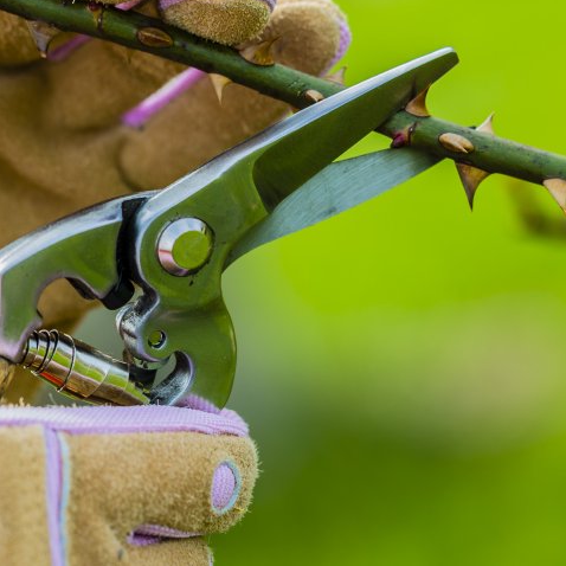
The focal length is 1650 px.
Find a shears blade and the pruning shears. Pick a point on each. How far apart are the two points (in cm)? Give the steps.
Shears blade: pixel (335, 193), depth: about 33.6 cm
Pruning shears: pixel (177, 257), depth: about 31.3 cm
Difference across the image: about 3.2 cm
Depth difference = 33.6 - 31.3 = 2.3 cm
Straight-line distance = sqrt(difference across the image^2 + depth difference^2) = sqrt(3.2^2 + 2.3^2) = 3.9 cm
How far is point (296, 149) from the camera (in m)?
0.324
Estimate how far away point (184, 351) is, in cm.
31.7
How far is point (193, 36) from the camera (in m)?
0.335
